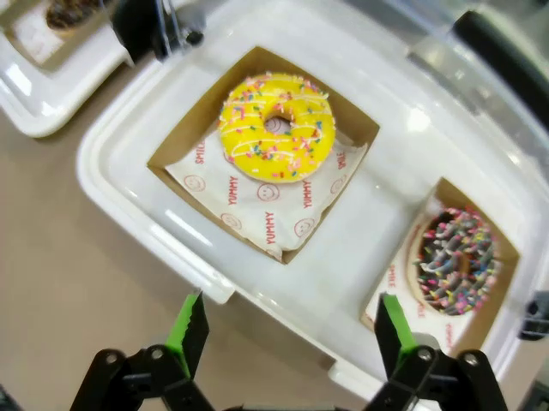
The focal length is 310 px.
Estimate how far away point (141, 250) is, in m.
0.24
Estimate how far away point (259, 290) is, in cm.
23.3
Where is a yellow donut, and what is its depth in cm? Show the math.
Position in the image: (271, 157)
Opposite edges: (220, 119), (333, 136)
Span in the image = √((333 - 220)² + (136 - 119)²) = 114 px
Actual span ≈ 8.9 cm
Depth = focal length × actual span / span in the image = 310 × 8.9 / 114 = 24.2 cm
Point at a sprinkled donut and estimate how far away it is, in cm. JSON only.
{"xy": [452, 277], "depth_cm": 22.0}
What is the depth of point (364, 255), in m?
0.25
